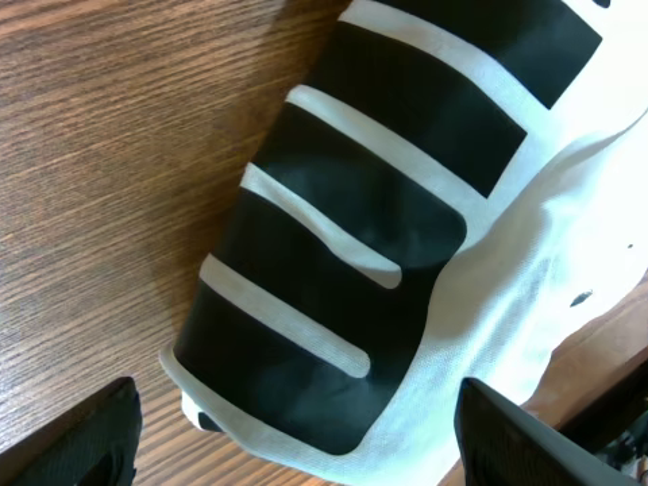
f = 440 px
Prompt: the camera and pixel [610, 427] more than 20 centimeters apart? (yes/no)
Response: Yes

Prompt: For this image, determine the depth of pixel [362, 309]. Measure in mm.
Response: Roughly 118 millimeters

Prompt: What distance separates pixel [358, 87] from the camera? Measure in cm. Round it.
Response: Roughly 12 centimeters

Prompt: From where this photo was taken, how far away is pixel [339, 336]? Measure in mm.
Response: Roughly 115 millimeters

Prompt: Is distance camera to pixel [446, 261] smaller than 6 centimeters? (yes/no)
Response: No

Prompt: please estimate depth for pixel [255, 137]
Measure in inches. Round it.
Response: Roughly 6 inches

